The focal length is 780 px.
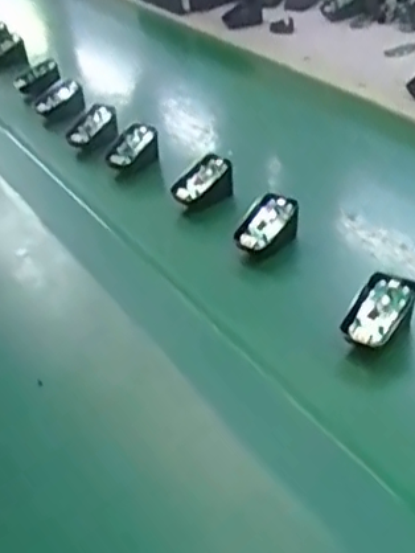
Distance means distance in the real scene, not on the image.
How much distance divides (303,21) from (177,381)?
0.95 metres

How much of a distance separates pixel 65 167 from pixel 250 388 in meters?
0.57

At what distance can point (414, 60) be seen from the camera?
1186mm

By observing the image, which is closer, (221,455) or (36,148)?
(221,455)

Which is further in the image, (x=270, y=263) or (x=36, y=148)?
(x=36, y=148)

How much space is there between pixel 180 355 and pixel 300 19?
3.086 feet

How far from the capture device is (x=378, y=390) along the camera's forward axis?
59.3 centimetres

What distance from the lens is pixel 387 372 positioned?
60.4cm

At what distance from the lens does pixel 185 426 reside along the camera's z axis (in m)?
0.57

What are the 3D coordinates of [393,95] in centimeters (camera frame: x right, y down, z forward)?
(24.0, -23.1, 102.3)

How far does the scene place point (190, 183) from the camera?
0.85m

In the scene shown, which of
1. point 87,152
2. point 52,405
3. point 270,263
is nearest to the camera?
point 52,405

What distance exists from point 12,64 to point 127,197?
0.60 meters

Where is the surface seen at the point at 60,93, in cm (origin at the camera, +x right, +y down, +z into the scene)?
(-20.9, -25.8, 117.0)

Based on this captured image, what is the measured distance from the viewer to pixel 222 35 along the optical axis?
4.660 feet

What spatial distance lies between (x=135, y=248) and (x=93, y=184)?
10.4 cm

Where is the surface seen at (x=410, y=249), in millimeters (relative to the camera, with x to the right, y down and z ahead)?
(192, -26, 733)

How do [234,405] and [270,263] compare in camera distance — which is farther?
[270,263]

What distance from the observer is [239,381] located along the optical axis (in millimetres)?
555

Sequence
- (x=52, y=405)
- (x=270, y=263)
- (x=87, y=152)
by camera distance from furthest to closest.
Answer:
1. (x=87, y=152)
2. (x=270, y=263)
3. (x=52, y=405)

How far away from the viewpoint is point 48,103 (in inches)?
45.54

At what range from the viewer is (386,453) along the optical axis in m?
0.55

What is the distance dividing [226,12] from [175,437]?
102.9 cm
